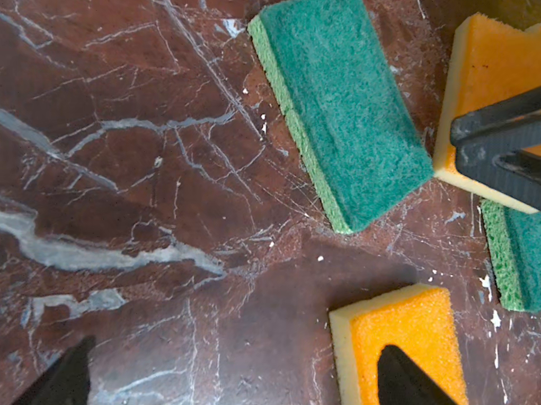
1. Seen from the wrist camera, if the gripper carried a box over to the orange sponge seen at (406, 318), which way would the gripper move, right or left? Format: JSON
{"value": "right"}
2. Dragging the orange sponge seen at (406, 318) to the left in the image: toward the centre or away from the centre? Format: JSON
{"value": "toward the centre"}
